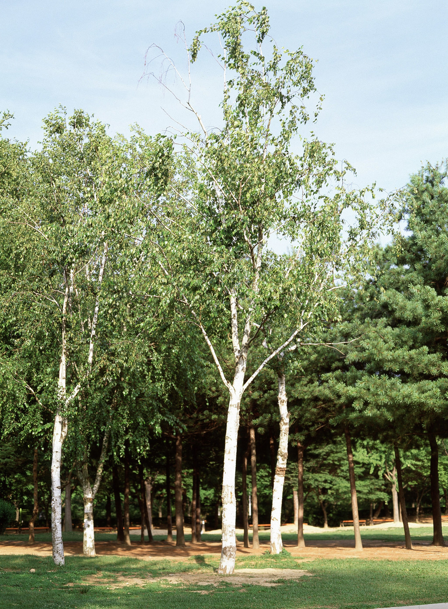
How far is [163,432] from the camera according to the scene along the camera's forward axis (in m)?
24.5

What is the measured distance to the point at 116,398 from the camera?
65.4 feet

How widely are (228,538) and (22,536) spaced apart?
2116 centimetres

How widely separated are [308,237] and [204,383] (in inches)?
303

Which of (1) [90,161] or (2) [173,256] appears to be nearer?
(2) [173,256]

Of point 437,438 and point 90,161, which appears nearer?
point 90,161

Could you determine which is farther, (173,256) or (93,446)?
(93,446)

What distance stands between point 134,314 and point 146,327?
8.18 feet

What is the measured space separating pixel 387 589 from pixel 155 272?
31.4 ft

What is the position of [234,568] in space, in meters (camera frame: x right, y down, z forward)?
(0.29, 7.19, 15.55)

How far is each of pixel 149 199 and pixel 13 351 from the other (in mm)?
7411

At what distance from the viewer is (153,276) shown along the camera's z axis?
1642 centimetres

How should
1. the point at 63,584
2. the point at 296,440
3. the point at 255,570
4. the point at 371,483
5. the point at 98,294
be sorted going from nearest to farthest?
the point at 63,584 → the point at 255,570 → the point at 98,294 → the point at 296,440 → the point at 371,483

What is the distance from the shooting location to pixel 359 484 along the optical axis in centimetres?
4150

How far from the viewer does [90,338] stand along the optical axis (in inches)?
734

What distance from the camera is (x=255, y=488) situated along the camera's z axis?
2378 cm

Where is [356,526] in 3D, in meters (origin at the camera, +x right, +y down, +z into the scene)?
(5.18, 8.66, 22.33)

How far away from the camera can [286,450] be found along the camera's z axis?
19766 millimetres

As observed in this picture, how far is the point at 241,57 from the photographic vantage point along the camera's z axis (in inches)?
687

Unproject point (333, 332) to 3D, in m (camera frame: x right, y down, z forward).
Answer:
(3.98, 1.02, 20.77)

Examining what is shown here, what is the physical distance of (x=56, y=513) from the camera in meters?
16.9

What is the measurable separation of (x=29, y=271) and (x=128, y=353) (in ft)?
14.0

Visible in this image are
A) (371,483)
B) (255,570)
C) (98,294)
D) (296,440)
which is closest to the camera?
(255,570)
